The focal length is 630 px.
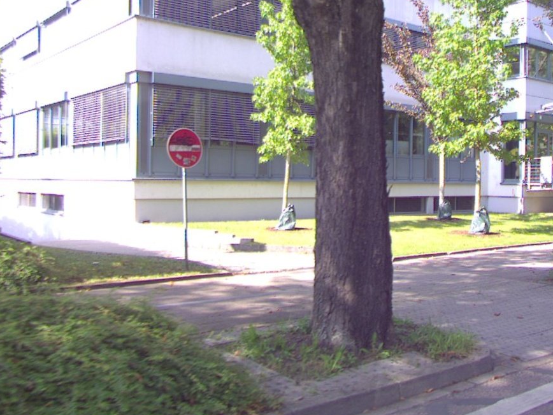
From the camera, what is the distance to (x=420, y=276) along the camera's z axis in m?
9.74

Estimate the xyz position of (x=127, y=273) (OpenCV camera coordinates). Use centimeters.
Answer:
(-208, 89, 908)

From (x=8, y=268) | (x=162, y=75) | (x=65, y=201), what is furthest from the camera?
(x=65, y=201)

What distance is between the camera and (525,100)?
2538 centimetres

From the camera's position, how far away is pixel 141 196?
1747 cm

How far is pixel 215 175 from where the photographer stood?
18.9 m

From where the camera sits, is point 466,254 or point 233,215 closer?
point 466,254

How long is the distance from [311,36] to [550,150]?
79.6 ft

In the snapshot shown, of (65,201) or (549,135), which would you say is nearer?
(65,201)

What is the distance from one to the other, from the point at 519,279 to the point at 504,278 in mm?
231

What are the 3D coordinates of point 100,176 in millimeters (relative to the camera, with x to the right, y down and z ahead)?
(-5182, -893, 19025)

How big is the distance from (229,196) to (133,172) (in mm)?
3021

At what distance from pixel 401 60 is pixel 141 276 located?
1306 cm

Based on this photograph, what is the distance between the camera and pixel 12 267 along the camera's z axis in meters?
8.05

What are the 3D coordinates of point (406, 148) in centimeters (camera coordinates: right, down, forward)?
(501, -216, 2390)

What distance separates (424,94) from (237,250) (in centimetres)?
627

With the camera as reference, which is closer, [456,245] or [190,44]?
[456,245]

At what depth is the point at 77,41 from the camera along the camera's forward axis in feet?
68.0

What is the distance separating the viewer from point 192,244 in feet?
49.2

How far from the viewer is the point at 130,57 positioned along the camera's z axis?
17.4 m

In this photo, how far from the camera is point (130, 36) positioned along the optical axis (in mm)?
17355

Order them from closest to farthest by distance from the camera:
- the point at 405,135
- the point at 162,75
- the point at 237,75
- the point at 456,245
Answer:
the point at 456,245, the point at 162,75, the point at 237,75, the point at 405,135

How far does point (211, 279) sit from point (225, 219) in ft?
32.8
